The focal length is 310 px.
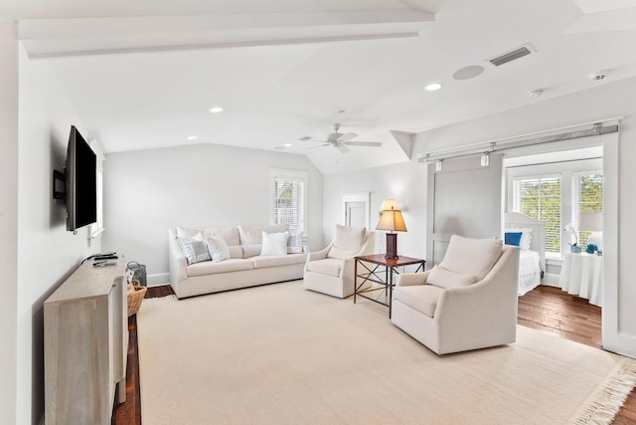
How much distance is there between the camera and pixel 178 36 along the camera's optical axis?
1718 mm

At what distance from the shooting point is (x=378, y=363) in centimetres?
263

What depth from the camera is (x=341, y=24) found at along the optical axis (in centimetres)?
187

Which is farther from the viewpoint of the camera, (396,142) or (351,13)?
(396,142)

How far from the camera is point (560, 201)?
5625 mm

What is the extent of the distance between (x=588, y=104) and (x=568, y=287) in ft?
9.11

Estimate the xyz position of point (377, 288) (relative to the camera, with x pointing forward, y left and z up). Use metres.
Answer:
(5.09, -0.97, -1.24)

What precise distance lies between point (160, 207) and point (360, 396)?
15.3ft

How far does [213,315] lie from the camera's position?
3824 millimetres

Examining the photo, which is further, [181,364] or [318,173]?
[318,173]

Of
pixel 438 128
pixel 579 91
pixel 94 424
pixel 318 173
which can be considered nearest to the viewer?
pixel 94 424

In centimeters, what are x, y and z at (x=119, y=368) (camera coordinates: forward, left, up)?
(217, 139, -109)

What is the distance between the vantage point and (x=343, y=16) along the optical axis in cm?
185

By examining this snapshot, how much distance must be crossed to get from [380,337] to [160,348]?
2132 millimetres

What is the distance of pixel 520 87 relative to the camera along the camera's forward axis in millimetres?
3105

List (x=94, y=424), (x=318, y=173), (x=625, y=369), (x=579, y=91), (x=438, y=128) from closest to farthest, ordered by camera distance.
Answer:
(x=94, y=424), (x=625, y=369), (x=579, y=91), (x=438, y=128), (x=318, y=173)

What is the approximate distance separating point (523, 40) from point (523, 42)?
4 centimetres

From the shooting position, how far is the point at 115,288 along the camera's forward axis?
7.55ft

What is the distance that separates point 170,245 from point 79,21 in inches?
168

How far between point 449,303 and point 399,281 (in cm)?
78

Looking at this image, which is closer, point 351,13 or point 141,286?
point 351,13

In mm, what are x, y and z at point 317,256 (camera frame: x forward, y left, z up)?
(5164, 8, -728)

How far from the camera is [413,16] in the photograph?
1943 millimetres
